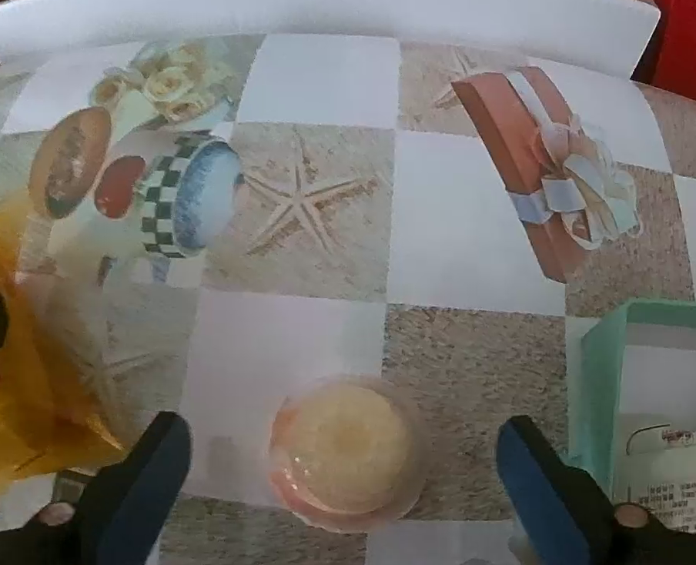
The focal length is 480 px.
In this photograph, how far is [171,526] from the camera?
12.0 cm

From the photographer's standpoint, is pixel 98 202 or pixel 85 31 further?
pixel 85 31

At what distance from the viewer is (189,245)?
15.5 centimetres

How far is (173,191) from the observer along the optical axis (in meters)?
0.162

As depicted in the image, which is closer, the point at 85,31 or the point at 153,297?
the point at 153,297

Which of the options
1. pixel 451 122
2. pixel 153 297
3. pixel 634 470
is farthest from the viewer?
pixel 451 122

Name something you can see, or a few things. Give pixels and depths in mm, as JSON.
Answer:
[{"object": "mint-green box", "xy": [601, 363], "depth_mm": 121}, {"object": "round jelly cup", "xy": [343, 459], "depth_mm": 98}, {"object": "glossy tablecloth", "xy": [301, 332], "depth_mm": 144}, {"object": "white foam board", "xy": [316, 1], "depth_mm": 200}]

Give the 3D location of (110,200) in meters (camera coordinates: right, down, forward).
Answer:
(-0.089, -0.031, 0.161)

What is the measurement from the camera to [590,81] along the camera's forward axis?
0.185m

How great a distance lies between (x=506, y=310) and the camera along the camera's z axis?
0.481ft

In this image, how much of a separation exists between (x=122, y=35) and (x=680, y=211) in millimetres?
287

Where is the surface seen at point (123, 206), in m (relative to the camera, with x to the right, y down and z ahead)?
(-0.083, -0.028, 0.160)

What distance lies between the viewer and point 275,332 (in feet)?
0.474

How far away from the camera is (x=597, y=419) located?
11.6cm

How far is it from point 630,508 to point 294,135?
0.510 feet

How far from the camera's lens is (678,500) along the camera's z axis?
0.330ft

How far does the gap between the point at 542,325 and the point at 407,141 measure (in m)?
0.081

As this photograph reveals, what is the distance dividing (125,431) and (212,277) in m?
0.058
